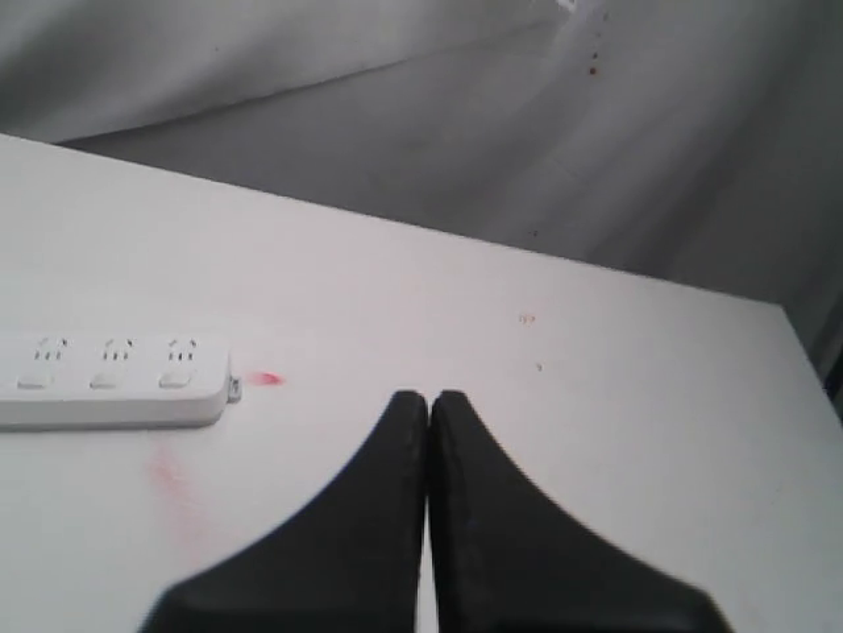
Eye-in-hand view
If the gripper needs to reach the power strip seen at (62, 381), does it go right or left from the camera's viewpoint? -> left
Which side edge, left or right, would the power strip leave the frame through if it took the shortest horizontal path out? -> left
